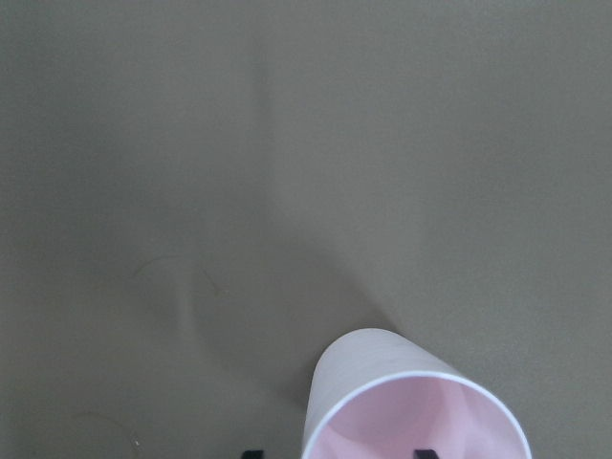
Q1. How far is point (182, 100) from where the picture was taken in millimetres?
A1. 210 mm

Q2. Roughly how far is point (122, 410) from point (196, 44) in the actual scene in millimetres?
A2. 181 mm

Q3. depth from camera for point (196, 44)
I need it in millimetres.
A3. 208 mm

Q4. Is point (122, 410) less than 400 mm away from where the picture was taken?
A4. Yes

